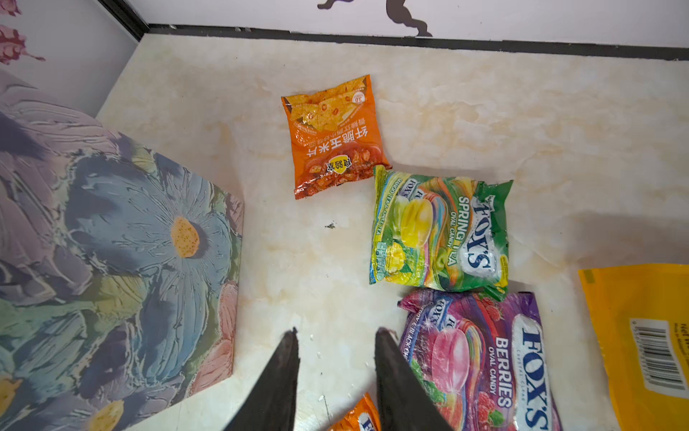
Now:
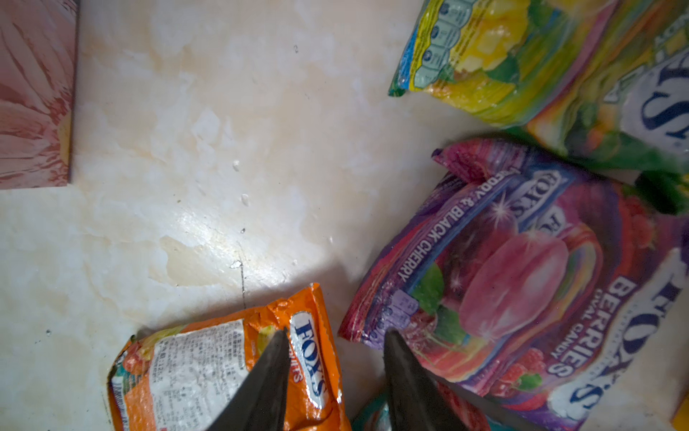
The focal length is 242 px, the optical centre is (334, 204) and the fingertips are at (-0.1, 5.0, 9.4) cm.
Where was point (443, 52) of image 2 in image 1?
[382, 267]
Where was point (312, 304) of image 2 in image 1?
[367, 406]
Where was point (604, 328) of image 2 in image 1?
[508, 368]
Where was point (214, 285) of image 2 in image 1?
[312, 416]
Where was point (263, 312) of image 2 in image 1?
[342, 422]
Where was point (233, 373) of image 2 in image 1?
out of view
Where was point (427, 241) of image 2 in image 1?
[406, 347]
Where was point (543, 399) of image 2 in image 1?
[513, 429]
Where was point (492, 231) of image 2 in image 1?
[428, 334]
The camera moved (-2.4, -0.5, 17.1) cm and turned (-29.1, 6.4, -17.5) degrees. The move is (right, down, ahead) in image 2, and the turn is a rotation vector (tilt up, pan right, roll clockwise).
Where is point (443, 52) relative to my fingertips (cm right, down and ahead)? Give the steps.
In image 1: (382, 267)
Lens distortion: small, but non-square pixels can throw off triangulation
Estimated depth ≈ 10.2 cm
Right of the camera ≈ 4.6 cm
Down from the camera ≈ -6.0 cm
From the fingertips = (right, down, depth) − fingertips = (4.6, -6.0, 10.2) − (-0.1, 5.0, 9.4) = (4.7, -11.0, 0.8) cm
Between the fingers? no
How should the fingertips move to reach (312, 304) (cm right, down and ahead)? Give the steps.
In image 1: (367, 406)
Lens distortion: small, but non-square pixels can throw off triangulation
Estimated depth ≈ 13.1 cm
Right of the camera ≈ -1.2 cm
Down from the camera ≈ 5.1 cm
From the fingertips = (right, down, depth) − fingertips = (-1.2, 5.1, 13.1) − (-0.1, 5.0, 9.4) = (-1.1, 0.1, 3.7) cm
Between the fingers? no
